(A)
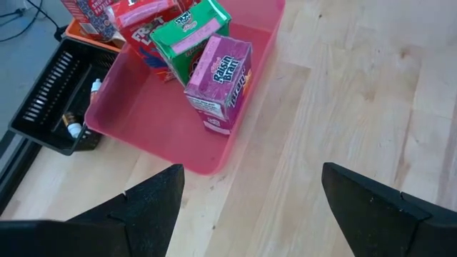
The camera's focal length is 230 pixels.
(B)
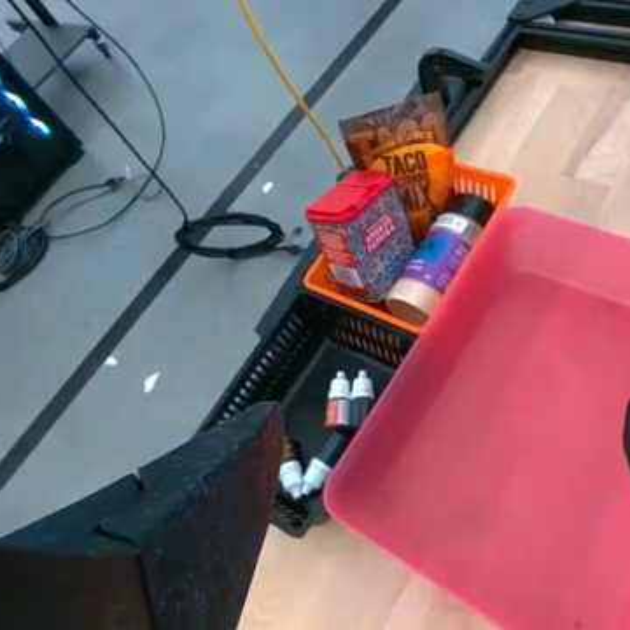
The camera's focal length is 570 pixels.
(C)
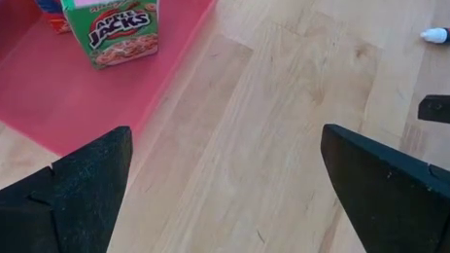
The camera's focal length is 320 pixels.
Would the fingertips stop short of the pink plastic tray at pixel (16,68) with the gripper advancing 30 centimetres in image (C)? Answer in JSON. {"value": false}
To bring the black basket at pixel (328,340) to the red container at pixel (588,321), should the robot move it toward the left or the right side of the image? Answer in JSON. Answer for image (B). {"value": "right"}
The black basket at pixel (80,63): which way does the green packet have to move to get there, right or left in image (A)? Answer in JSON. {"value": "left"}
